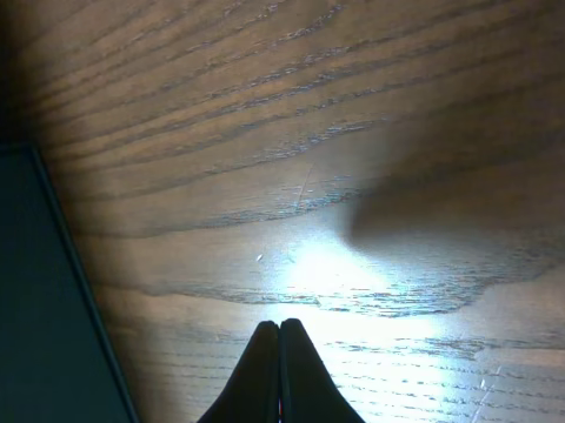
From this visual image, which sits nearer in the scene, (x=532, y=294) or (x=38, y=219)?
(x=532, y=294)

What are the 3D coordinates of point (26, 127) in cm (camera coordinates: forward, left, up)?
(16.1, 11.0, 3.6)

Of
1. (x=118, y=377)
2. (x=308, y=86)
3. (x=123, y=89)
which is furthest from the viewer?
(x=118, y=377)

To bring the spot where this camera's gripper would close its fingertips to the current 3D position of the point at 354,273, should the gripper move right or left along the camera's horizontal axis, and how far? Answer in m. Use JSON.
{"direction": "right", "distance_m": 0.024}

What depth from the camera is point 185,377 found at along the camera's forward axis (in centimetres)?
16.8

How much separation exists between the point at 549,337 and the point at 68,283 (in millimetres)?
174

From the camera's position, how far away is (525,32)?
3.17 inches

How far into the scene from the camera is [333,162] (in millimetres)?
108

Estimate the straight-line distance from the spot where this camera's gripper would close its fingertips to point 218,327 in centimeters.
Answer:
5.9

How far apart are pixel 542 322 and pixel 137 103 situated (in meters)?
0.137

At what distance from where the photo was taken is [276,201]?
0.119 metres

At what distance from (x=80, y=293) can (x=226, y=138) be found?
0.106 m

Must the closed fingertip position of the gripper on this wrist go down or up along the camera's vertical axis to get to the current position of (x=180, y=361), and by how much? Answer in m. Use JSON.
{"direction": "down", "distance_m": 0.031}

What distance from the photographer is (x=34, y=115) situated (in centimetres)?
15.6

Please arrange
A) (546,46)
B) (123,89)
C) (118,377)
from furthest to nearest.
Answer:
(118,377) > (123,89) > (546,46)

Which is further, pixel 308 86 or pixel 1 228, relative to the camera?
pixel 1 228

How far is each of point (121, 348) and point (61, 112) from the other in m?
0.111

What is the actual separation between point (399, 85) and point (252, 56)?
42 millimetres

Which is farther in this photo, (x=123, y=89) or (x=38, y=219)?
(x=38, y=219)

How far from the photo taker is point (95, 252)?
0.167m

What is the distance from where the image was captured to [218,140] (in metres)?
0.121

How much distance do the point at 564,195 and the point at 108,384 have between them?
0.188 metres

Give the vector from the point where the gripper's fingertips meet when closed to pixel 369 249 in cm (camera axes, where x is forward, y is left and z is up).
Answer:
(1.6, -2.7, 2.3)

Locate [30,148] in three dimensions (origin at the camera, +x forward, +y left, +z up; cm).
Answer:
(15.8, 10.7, 2.7)

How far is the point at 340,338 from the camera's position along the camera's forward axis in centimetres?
12.5

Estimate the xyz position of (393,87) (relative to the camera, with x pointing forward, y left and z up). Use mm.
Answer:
(95, -28, 31)

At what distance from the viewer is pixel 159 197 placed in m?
0.140
